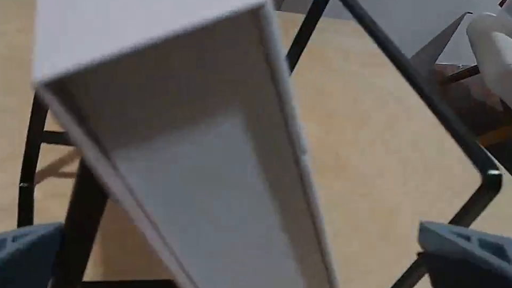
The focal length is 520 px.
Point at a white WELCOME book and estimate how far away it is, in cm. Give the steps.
Location: (173, 75)
Endpoints: (85, 160), (279, 31)
Span in the image = sqrt((279 - 85)^2 + (160 - 31)^2) = 233 px
True span: about 3.3 cm
Depth = focal length * true span / span in the image = 520 * 3.3 / 233 = 7.4 cm
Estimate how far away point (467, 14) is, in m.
2.333
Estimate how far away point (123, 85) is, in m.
0.069
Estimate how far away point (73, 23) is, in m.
0.072
